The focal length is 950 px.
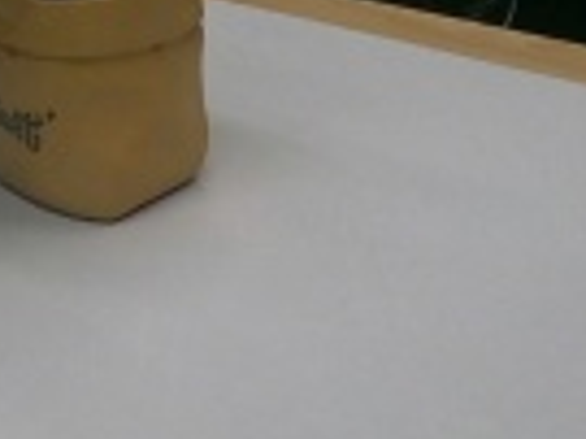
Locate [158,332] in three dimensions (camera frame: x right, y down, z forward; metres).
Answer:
(-0.038, 0.032, 0.263)

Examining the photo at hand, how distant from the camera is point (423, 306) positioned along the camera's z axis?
27.7 centimetres

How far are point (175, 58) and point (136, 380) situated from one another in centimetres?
11.1

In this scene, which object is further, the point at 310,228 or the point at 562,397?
the point at 310,228

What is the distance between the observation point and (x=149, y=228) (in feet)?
1.021

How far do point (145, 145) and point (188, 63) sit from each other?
3.0cm

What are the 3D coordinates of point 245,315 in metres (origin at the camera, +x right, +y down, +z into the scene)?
(-0.014, 0.028, 0.271)

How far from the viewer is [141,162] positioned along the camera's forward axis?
308 mm

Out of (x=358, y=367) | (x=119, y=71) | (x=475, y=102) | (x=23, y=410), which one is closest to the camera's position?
(x=23, y=410)

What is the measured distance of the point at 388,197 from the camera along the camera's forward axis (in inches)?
13.08

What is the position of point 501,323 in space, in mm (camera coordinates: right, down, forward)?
(56, 29, 271)

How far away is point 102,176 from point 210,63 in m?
0.150

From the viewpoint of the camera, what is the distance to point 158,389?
0.792ft

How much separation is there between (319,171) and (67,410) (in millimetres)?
149

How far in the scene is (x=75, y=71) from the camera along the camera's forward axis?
0.945 ft

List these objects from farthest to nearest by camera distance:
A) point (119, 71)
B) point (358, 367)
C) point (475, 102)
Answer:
point (475, 102)
point (119, 71)
point (358, 367)

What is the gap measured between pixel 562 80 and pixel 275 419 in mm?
250

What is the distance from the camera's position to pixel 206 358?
25.3 centimetres

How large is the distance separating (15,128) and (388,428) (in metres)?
0.159

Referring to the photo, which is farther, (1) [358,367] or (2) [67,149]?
(2) [67,149]

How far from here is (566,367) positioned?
256mm

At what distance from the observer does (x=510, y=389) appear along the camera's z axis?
0.808ft
